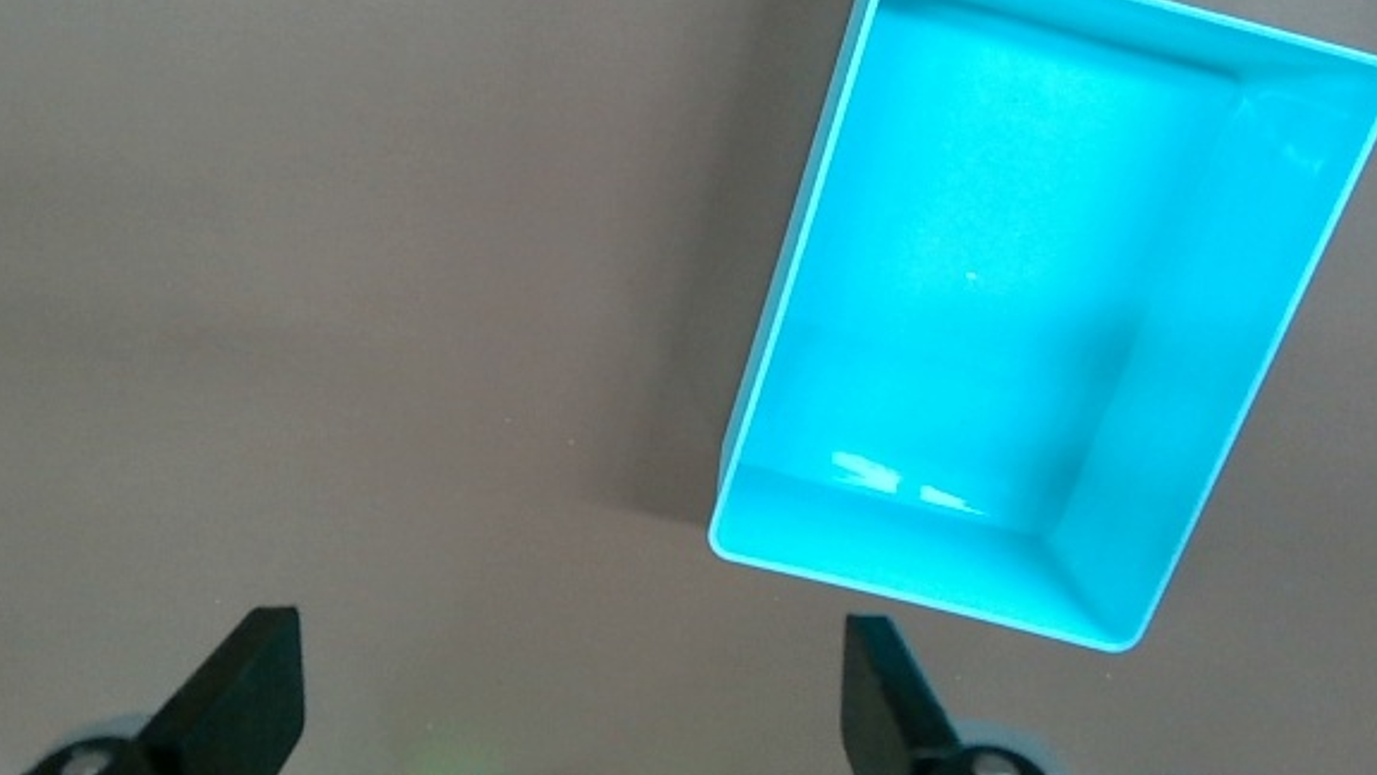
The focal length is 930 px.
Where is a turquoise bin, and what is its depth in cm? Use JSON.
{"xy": [1074, 187], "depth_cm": 52.3}
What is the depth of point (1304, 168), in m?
0.435
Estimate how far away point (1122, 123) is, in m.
0.513
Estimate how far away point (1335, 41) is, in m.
0.498
